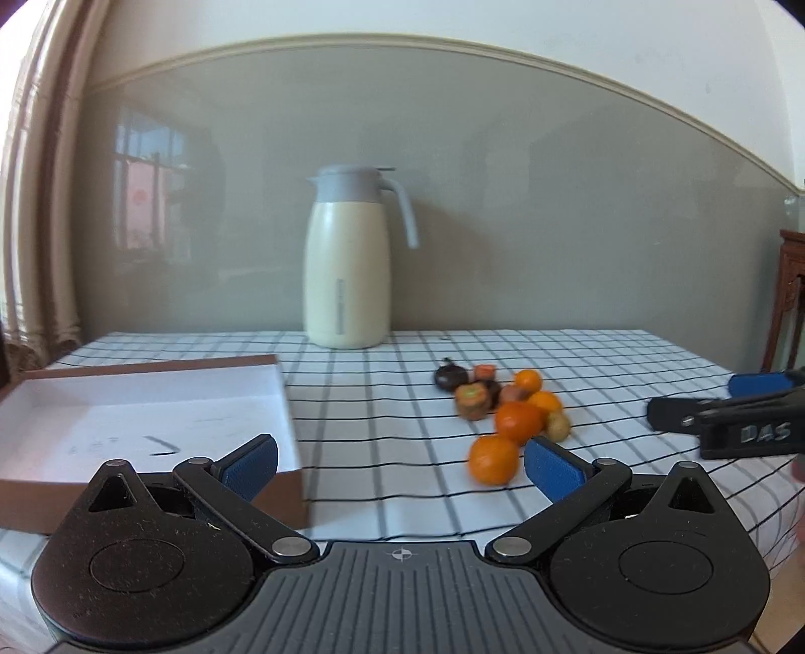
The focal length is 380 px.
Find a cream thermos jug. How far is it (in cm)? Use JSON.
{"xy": [347, 257], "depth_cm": 52.5}
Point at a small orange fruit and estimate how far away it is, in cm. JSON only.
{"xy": [493, 462], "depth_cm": 25.8}
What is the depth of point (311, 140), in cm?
58.7
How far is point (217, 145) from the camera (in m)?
0.566
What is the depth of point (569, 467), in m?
0.102
